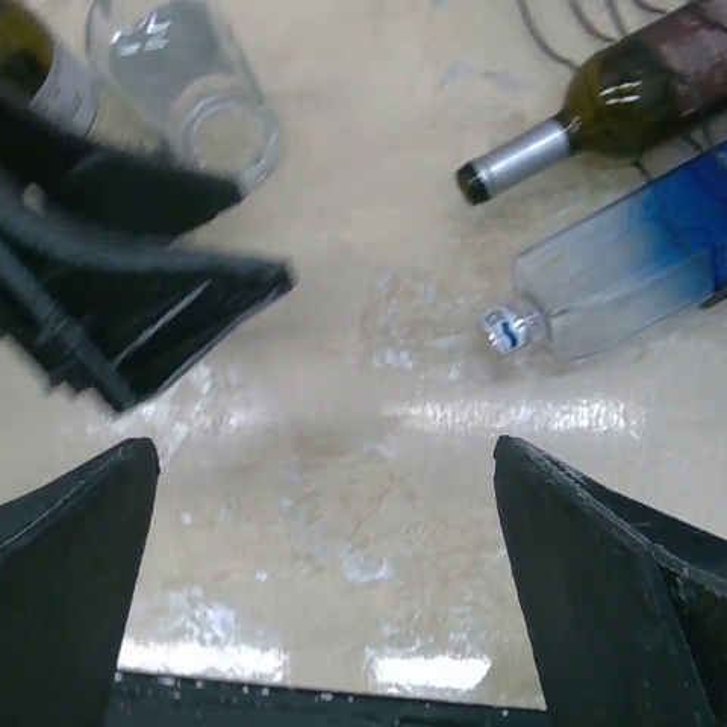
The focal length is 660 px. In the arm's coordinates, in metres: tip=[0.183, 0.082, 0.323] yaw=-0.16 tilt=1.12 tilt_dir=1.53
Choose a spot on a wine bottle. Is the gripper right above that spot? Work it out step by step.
Wine bottle: at (705, 53)
Going straight down, the gripper lands at: (431, 541)
Gap right in the picture ≈ 0.181 m
Gap up in the picture ≈ 0.271 m
Picture right, in the arm's axes = (cos(yaw), sin(yaw)) = (cos(-0.16), sin(-0.16)) = (0.987, -0.159)
Picture up, in the arm's axes = (-sin(yaw), cos(yaw)) = (0.159, 0.987)
Move = gap right * picture right + gap up * picture up = 0.181 * (0.987, -0.159) + 0.271 * (0.159, 0.987) = (0.222, 0.239) m
Goal = tip + move = (0.183, 0.082) + (0.222, 0.239) = (0.405, 0.321) m
Distance to move = sqrt(0.222^2 + 0.239^2) = 0.326 m
Lined up (within 0.02 m)? 0.326 >= 0.02, so no
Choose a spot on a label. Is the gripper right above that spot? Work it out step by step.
Label: at (62, 99)
Going straight down, the gripper lands at: (431, 541)
Gap right in the picture ≈ -0.187 m
Gap up in the picture ≈ 0.244 m
Picture right, in the arm's axes = (cos(yaw), sin(yaw)) = (cos(-0.16), sin(-0.16)) = (0.987, -0.159)
Picture up, in the arm's axes = (-sin(yaw), cos(yaw)) = (0.159, 0.987)
Move = gap right * picture right + gap up * picture up = -0.187 * (0.987, -0.159) + 0.244 * (0.159, 0.987) = (-0.146, 0.271) m
Goal = tip + move = (0.183, 0.082) + (-0.146, 0.271) = (0.037, 0.353) m
Distance to move = sqrt((-0.146)^2 + 0.271^2) = 0.308 m
Lined up (within 0.02 m)? 0.308 >= 0.02, so no
